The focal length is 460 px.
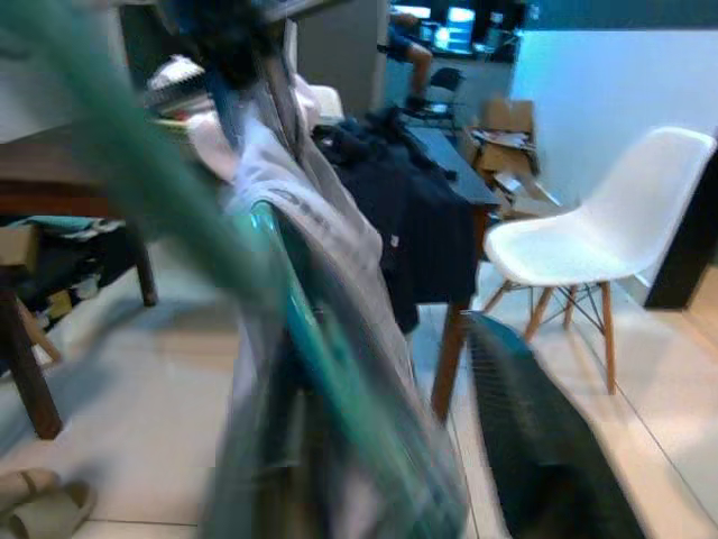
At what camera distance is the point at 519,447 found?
0.239 ft

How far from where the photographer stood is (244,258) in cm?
9.5

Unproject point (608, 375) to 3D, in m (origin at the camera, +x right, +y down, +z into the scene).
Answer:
(0.698, 0.310, 1.263)

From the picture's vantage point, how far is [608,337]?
1239mm

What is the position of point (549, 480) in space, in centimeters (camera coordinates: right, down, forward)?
(2.9, 3.3, 6.9)

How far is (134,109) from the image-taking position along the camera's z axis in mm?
83

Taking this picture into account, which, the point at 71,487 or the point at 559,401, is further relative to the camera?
the point at 71,487

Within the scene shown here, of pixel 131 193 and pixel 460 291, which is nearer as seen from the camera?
pixel 131 193

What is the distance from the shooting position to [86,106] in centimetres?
8.1

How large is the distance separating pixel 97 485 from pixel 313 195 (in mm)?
1138

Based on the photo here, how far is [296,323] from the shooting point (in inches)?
3.41

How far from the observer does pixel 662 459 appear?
1.09 metres

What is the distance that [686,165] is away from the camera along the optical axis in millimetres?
1081

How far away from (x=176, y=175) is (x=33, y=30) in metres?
0.03

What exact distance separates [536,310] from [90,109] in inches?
50.20

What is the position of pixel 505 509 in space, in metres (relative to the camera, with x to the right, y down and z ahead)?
(0.024, 0.041, 0.075)

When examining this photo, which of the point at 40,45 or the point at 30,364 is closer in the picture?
the point at 40,45

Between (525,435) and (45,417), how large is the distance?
1288 mm

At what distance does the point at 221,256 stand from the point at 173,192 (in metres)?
0.02

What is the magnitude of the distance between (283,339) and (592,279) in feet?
3.78

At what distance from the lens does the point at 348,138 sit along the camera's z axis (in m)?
0.82
